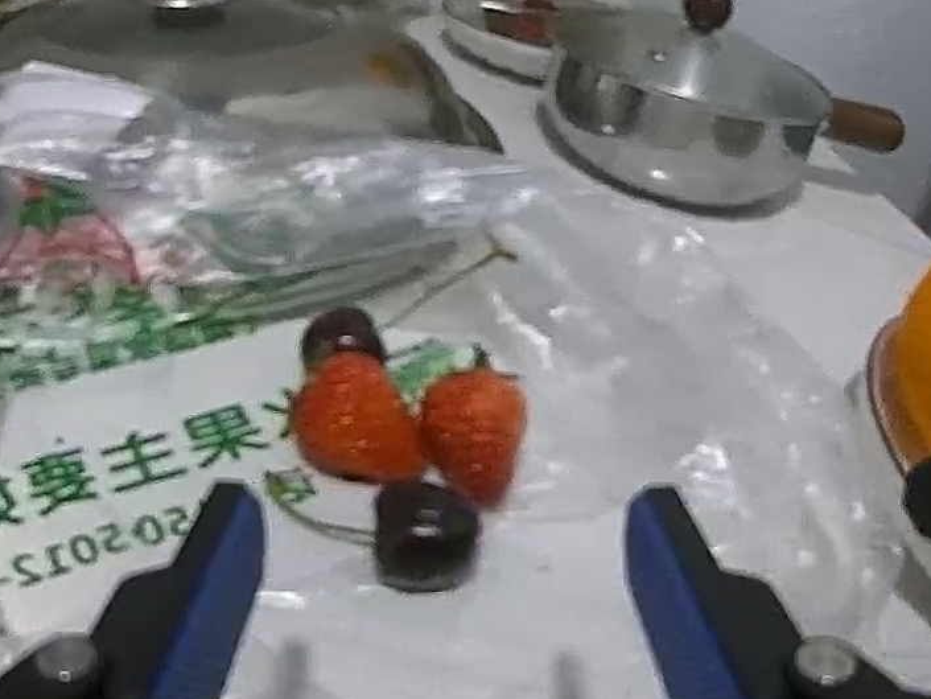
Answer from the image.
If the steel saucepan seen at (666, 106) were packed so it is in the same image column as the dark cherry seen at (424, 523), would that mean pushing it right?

no

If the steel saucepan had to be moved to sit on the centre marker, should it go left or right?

left

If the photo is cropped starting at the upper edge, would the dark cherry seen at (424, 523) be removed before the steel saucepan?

no

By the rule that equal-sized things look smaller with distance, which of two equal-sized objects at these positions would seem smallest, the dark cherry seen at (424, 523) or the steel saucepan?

the steel saucepan

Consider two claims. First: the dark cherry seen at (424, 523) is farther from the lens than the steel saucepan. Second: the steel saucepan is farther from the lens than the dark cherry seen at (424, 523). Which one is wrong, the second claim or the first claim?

the first claim

